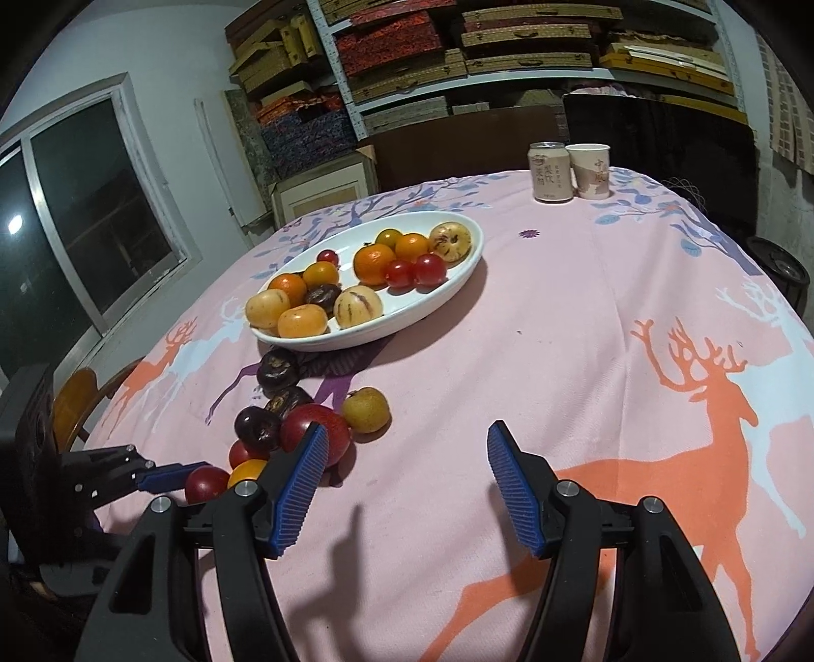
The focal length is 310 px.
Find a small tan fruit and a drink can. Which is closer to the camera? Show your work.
Small tan fruit: at (365, 409), depth ≈ 18.1 cm
Drink can: at (548, 171), depth ≈ 37.1 cm
Depths: 18.1 < 37.1
Answer: small tan fruit
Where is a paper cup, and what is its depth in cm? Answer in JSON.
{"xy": [589, 169], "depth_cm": 35.3}
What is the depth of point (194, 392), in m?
0.28
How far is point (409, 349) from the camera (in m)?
0.24
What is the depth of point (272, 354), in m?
0.25
